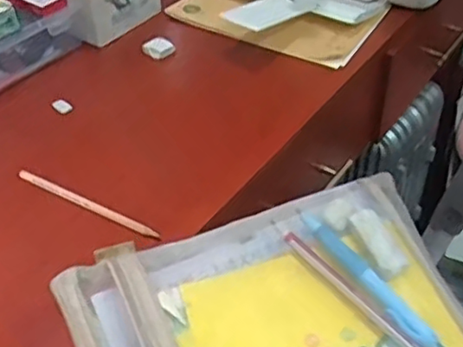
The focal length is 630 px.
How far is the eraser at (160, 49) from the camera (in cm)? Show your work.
Edge pixels: (141, 47), (175, 47)
Actual span across the line of sight: about 4.2 cm
Span in the image = 175 - 141 = 34 px
Distance from the camera = focal length * actual span / span in the image = 630 * 4.2 / 34 = 77.8 cm
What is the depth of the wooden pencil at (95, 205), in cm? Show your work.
Edge pixels: (18, 172), (160, 238)
Actual span across the line of sight: about 14.2 cm
Span in the image = sqrt((160 - 18)^2 + (238 - 172)^2) = 157 px
Distance from the camera = focal length * actual span / span in the image = 630 * 14.2 / 157 = 57.0 cm
